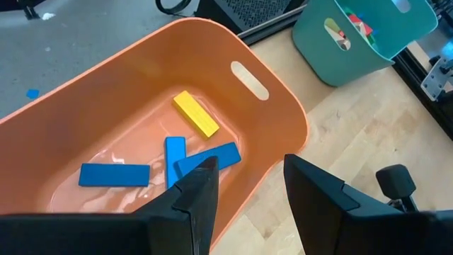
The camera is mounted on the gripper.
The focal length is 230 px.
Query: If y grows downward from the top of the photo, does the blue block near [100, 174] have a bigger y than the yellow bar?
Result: Yes.
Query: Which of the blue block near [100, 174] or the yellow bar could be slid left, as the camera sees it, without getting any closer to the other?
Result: The blue block.
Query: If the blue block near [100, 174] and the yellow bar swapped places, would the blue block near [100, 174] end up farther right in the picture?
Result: Yes.
